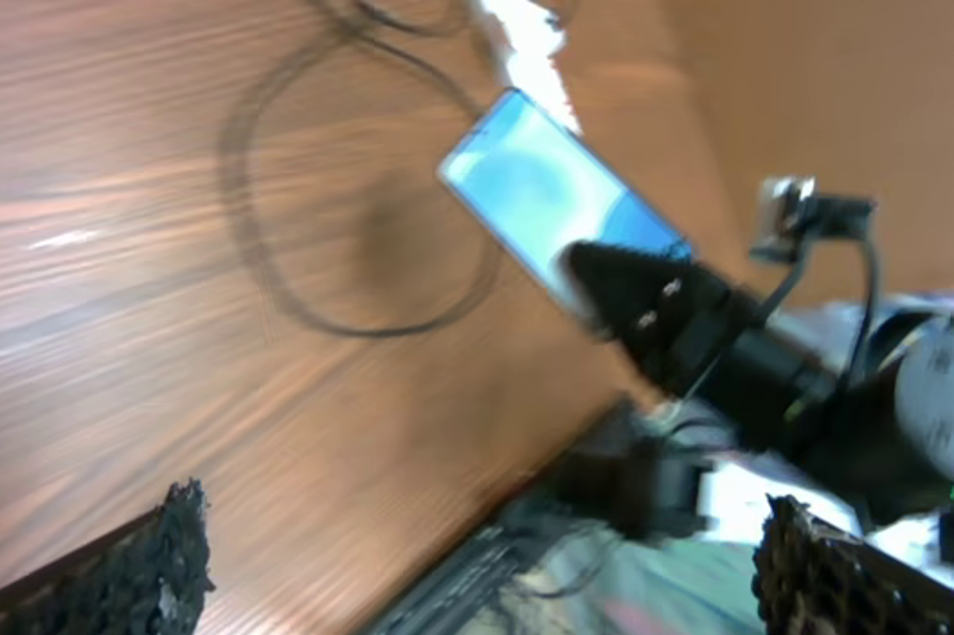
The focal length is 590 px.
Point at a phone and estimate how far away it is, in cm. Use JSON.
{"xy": [535, 186], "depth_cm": 35.8}
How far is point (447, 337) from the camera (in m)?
0.541
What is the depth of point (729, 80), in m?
0.863
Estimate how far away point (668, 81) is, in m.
0.865
